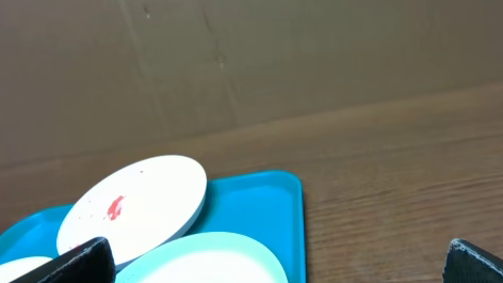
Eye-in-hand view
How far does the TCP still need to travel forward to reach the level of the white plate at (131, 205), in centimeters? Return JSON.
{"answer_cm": 30.1}

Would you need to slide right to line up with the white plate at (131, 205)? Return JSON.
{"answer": false}

